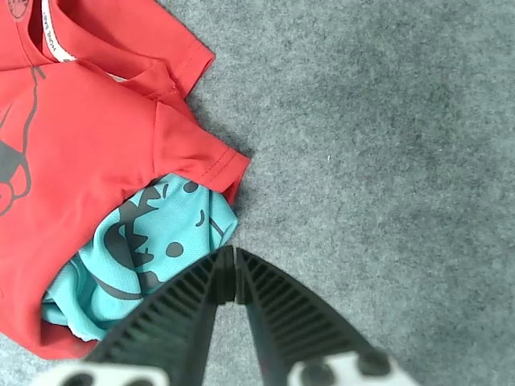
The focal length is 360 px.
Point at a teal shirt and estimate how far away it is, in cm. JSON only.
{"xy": [154, 257], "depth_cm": 21.7}
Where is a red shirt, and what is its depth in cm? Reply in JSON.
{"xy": [89, 137], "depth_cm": 21.2}
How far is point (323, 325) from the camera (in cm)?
8.8
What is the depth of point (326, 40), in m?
0.24
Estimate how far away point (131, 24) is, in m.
0.24
